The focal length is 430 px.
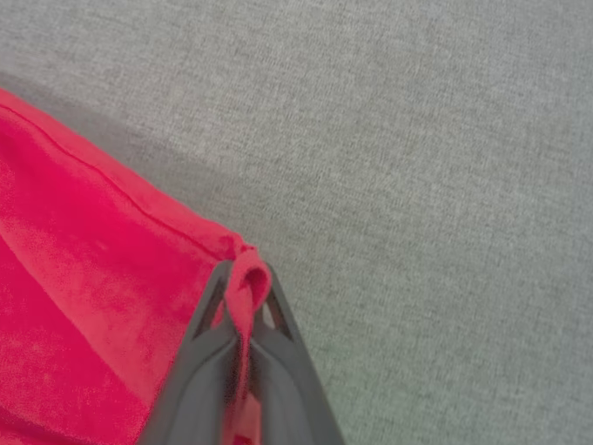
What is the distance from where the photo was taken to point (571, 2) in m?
0.214

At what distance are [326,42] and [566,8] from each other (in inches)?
4.63

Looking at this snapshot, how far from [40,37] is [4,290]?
0.373 ft

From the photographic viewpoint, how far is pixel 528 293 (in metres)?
0.185

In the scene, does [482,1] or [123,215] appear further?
[482,1]

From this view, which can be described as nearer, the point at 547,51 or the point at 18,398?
the point at 18,398

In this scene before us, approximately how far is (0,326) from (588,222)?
235 millimetres

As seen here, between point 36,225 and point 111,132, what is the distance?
0.049m

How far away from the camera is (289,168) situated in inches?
7.14

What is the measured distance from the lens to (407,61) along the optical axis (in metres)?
0.200

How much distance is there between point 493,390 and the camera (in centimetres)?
17.7

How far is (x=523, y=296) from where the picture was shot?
18.5 cm

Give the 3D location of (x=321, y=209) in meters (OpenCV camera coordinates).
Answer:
(0.010, -0.005, 0.180)

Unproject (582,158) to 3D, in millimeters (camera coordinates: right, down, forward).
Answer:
(121, -28, 197)

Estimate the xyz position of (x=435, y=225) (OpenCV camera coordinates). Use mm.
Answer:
(57, 1, 187)

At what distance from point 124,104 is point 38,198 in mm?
54

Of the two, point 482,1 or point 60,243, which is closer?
point 60,243

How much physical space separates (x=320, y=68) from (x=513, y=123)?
8.8 centimetres

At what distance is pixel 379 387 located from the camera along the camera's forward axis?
0.564 ft

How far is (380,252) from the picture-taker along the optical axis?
0.595 feet

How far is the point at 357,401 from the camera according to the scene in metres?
0.170
